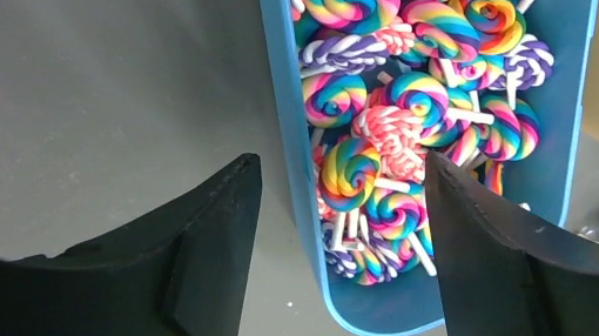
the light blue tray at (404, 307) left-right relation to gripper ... right
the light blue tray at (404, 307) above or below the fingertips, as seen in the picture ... below
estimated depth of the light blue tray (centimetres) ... 18.1
